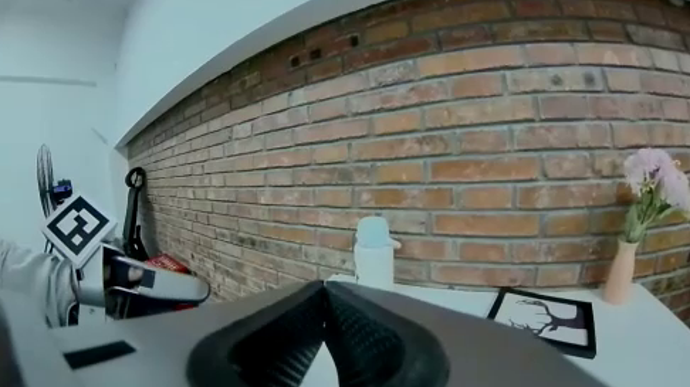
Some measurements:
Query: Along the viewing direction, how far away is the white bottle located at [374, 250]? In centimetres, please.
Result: 40.0
